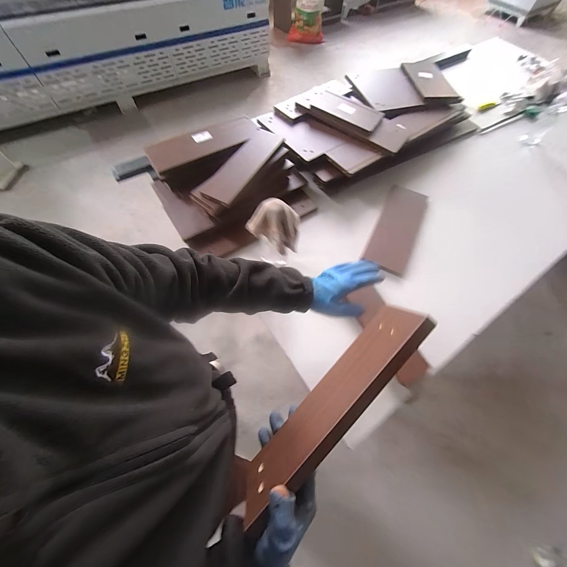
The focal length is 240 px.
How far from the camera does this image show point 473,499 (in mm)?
1196

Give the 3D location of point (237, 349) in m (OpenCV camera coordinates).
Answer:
(-0.295, 0.427, 1.549)

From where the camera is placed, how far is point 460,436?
4.176 ft

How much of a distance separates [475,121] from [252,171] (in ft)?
4.204

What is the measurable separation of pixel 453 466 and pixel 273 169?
5.486ft

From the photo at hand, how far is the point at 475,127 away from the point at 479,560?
205.5 cm

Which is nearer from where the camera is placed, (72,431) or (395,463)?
(72,431)

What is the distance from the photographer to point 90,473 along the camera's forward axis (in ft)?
0.576

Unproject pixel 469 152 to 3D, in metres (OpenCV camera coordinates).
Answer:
(0.895, -0.631, 1.158)

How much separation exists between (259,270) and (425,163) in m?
1.042

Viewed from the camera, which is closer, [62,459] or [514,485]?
[62,459]

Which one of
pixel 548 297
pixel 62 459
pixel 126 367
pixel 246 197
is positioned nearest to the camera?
pixel 62 459

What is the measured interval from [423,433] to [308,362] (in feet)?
3.777

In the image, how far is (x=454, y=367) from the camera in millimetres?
1485

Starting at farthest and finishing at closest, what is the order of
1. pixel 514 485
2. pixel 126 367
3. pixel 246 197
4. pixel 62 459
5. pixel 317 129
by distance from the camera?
pixel 514 485, pixel 317 129, pixel 246 197, pixel 126 367, pixel 62 459

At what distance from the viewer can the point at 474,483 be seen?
122.2 centimetres

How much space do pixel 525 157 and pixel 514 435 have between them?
4.960 ft

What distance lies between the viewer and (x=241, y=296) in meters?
0.436

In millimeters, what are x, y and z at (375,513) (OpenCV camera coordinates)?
(469, 1180, 1236)

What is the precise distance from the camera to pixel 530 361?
5.293ft

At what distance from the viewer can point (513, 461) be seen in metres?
1.303

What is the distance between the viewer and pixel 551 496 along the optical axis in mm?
1232

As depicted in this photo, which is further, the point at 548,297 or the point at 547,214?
the point at 548,297
